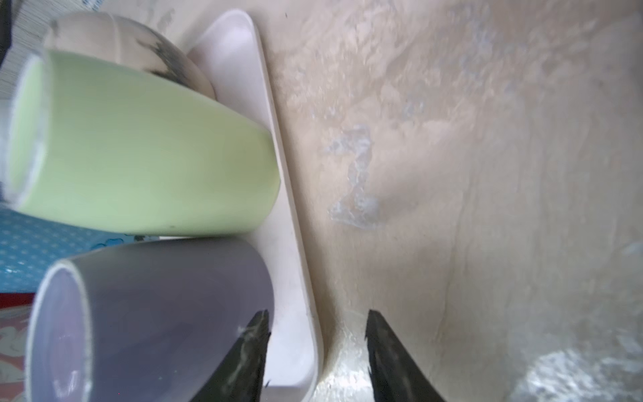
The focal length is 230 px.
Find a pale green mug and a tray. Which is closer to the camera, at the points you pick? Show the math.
Pale green mug: pixel (128, 155), depth ~ 8.7 cm
Tray: pixel (226, 53), depth ~ 20.4 cm
Compare the depths: 8.7 < 20.4
Closer to the camera: pale green mug
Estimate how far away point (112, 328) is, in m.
0.084
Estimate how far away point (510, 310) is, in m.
0.096
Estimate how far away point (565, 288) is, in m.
0.089
